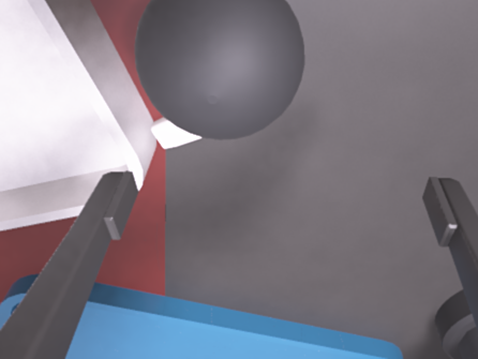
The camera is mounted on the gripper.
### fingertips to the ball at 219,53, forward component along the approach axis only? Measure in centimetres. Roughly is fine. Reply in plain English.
The ball at 219,53 lies ahead of the gripper tips, along the gripper axis, by 3 centimetres.

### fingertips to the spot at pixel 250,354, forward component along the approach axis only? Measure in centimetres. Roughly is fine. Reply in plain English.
The spot at pixel 250,354 lies ahead of the gripper tips, along the gripper axis, by 7 centimetres.

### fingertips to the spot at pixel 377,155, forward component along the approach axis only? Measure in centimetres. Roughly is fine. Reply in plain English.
The spot at pixel 377,155 lies ahead of the gripper tips, along the gripper axis, by 8 centimetres.

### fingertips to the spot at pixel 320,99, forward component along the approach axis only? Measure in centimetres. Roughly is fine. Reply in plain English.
The spot at pixel 320,99 lies ahead of the gripper tips, along the gripper axis, by 8 centimetres.

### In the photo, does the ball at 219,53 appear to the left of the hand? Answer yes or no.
yes

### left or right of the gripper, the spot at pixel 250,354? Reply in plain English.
From the hand's current position, the spot at pixel 250,354 is to the left.

